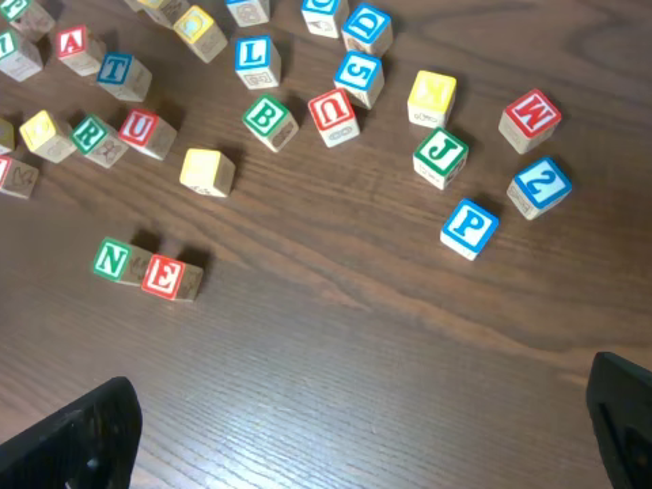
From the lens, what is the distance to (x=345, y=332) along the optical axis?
338 millimetres

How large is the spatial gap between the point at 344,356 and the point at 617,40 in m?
0.331

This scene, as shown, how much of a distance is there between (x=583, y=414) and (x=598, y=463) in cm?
3.2

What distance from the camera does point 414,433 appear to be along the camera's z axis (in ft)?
1.025

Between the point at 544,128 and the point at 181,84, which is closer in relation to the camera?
the point at 544,128

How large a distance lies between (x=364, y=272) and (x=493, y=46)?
0.217m

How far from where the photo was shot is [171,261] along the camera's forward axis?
349 millimetres

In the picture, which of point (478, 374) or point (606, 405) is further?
point (478, 374)

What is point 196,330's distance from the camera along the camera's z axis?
1.201ft

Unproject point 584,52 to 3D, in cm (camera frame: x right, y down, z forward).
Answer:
(20.8, -15.5, 34.0)

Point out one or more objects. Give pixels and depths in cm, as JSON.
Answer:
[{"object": "yellow block", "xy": [432, 94], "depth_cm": 32.9}]

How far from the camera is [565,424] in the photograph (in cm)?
29.2

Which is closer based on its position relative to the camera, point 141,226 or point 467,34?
point 467,34

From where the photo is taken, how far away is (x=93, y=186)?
41.8 centimetres

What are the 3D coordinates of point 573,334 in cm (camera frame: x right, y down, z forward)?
(17.6, 6.4, 30.1)

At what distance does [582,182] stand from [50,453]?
13.88 inches

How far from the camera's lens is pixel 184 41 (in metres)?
0.401

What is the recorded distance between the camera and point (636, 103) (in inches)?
12.70
